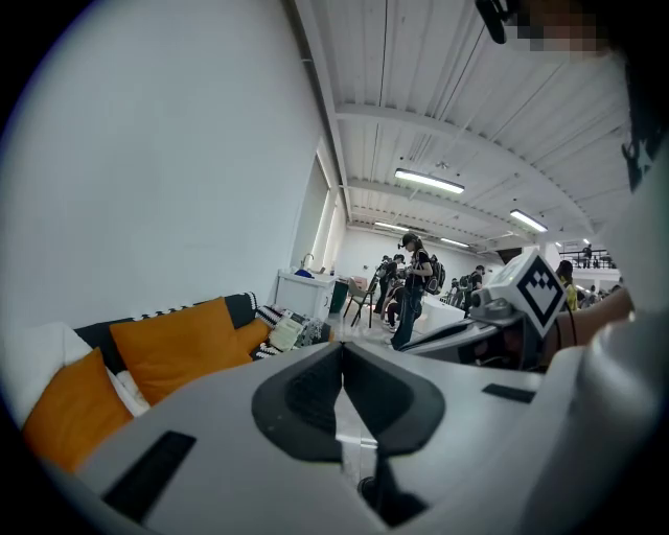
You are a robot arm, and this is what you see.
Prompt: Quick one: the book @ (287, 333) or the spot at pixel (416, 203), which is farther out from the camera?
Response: the spot at pixel (416, 203)

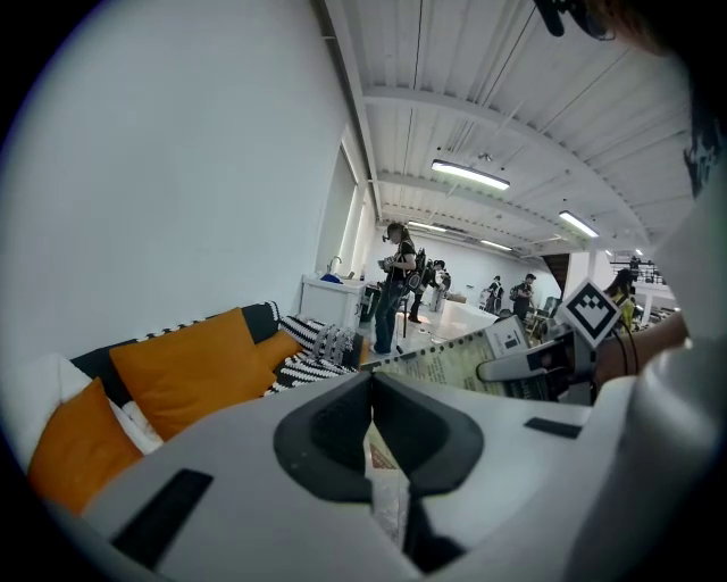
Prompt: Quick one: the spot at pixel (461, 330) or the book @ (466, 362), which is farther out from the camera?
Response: the spot at pixel (461, 330)

